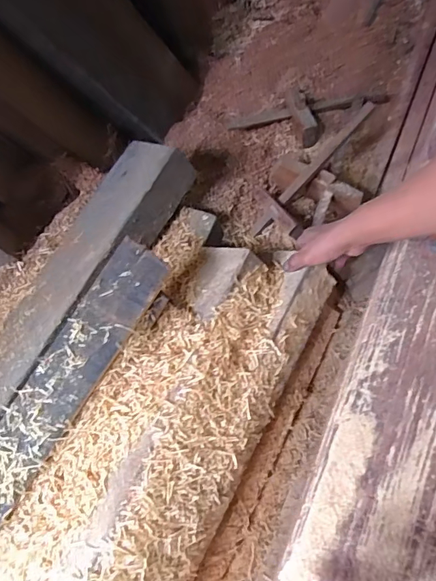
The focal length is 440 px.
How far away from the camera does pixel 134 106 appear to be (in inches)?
42.85

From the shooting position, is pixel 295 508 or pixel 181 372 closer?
pixel 181 372

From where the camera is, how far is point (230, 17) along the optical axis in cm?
124.5

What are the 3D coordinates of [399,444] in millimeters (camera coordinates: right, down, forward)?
(255, 217, 622)

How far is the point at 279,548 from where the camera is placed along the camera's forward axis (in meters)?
0.760

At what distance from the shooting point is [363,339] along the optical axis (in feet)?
2.240

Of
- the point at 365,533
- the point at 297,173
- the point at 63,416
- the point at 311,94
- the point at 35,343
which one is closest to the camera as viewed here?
the point at 365,533

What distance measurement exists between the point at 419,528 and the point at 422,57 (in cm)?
101.5

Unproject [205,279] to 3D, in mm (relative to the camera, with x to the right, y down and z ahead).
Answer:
(-22, -18, 754)

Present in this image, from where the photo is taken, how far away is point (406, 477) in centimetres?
60.8

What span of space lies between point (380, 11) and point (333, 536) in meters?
1.168

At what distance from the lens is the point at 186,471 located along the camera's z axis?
622 millimetres

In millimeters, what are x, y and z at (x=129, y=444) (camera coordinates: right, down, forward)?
(-132, 229, 649)

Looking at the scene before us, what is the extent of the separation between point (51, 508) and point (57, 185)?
2.048 feet

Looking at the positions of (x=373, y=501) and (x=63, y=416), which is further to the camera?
(x=63, y=416)

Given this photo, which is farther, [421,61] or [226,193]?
[421,61]

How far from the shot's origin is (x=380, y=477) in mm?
608

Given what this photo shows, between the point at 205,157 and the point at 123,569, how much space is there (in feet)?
2.610

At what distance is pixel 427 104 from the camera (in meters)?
1.043

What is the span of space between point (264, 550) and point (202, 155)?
80.5 centimetres

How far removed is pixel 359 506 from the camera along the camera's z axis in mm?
599

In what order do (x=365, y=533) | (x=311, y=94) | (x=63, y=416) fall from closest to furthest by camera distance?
1. (x=365, y=533)
2. (x=63, y=416)
3. (x=311, y=94)

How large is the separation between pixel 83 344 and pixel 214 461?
0.265 meters
